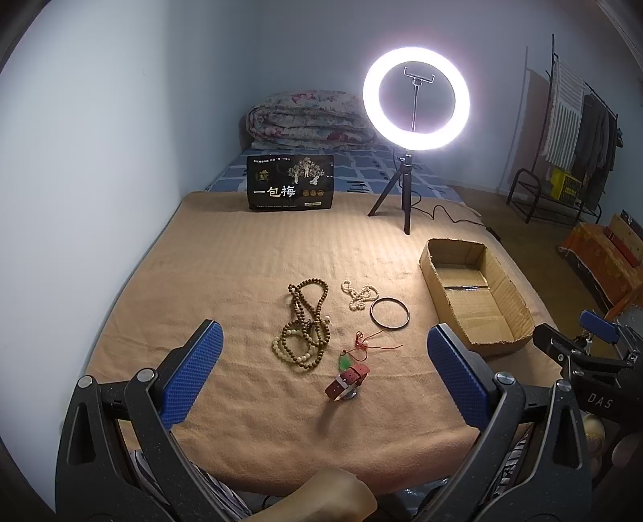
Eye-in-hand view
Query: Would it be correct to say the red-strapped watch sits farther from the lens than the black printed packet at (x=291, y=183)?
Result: No
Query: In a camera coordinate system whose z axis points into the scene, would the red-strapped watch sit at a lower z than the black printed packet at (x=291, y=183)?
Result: Yes
